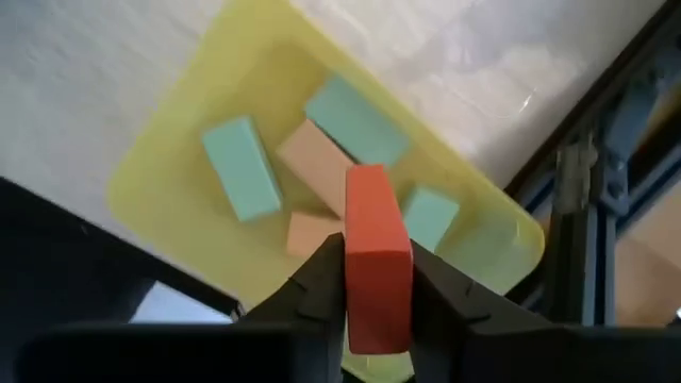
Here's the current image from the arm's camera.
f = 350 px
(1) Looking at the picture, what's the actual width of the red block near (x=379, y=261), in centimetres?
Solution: around 1.4 cm
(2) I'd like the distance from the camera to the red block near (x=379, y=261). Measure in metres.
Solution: around 0.072 m
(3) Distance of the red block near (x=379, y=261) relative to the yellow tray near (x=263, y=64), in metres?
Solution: around 0.173 m
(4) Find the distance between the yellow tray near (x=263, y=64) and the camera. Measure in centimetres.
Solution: around 20.9 cm
